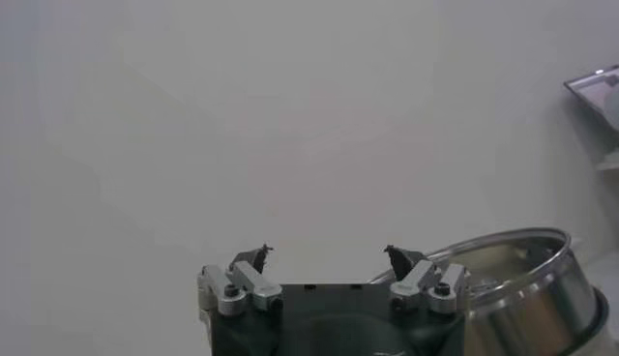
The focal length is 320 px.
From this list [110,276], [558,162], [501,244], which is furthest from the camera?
[558,162]

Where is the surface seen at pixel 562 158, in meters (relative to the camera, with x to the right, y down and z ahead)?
(0.706, -0.059, 0.884)

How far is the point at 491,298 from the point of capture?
27.7cm

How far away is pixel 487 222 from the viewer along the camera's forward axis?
79.9cm

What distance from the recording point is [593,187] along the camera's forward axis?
879 millimetres

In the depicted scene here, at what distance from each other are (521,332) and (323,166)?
52.9 centimetres

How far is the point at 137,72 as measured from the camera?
0.707m

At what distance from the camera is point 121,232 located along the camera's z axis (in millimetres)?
657

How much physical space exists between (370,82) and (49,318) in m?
0.860

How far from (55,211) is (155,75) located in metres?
0.350

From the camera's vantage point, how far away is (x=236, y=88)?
743mm

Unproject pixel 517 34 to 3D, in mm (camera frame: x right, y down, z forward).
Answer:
(605, -423, 920)

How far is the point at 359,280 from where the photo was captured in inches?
28.23

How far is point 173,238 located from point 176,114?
272 millimetres

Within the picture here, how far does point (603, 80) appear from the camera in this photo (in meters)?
0.923

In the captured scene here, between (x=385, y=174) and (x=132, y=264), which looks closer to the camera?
(x=132, y=264)

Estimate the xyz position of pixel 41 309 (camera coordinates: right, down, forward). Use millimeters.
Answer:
(-523, 251, 611)

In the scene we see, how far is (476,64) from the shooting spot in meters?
0.883

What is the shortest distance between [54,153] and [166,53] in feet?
1.040

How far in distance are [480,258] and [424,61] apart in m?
0.564

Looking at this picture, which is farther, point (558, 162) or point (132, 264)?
point (558, 162)

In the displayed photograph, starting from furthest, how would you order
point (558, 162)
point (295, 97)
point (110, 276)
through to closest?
point (558, 162)
point (295, 97)
point (110, 276)
